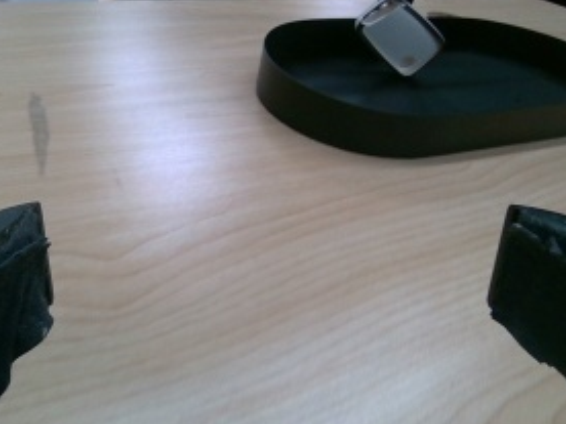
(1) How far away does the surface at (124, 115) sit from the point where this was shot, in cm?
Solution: 26.3 centimetres.
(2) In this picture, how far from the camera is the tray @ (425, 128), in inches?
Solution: 10.6 inches.
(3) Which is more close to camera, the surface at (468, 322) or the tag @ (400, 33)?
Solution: The surface at (468, 322).
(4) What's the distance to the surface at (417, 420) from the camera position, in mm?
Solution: 150 millimetres.
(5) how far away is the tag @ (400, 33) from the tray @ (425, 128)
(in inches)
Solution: 4.5 inches.
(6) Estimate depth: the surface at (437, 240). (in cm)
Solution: 22.5 centimetres.
